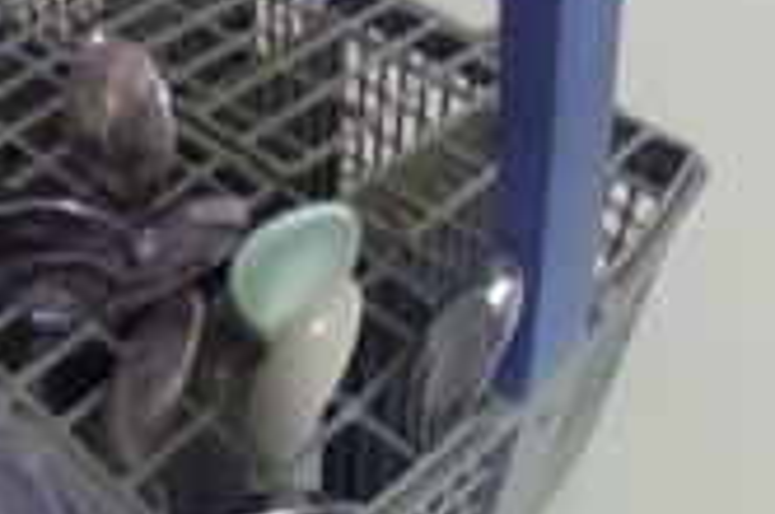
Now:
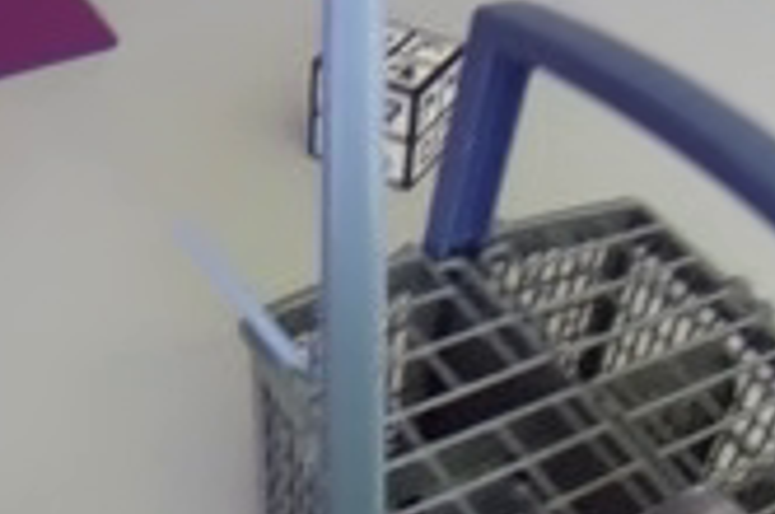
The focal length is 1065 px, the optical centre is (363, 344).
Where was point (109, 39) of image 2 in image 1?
out of view
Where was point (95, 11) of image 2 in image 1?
out of view
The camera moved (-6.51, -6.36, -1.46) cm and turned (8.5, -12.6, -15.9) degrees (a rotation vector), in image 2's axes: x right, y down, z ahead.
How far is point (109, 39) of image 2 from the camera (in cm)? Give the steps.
Match in image 1: out of view, so can't triangulate
Depth by eye ≈ 64.8 cm
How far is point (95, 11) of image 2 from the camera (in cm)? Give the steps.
Match in image 1: out of view, so can't triangulate
Depth by eye ≈ 67.3 cm
